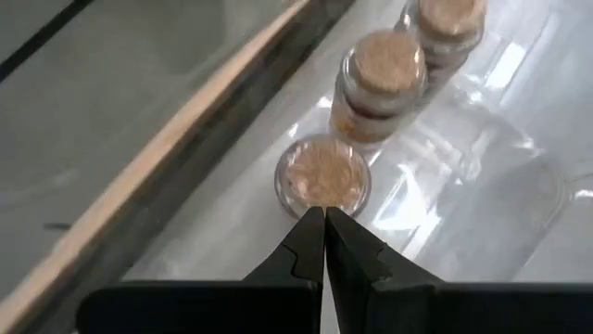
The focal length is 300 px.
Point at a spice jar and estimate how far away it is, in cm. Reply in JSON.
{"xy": [382, 75], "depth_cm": 12.3}
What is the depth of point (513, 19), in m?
0.206
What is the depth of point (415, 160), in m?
0.178
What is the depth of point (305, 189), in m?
0.110
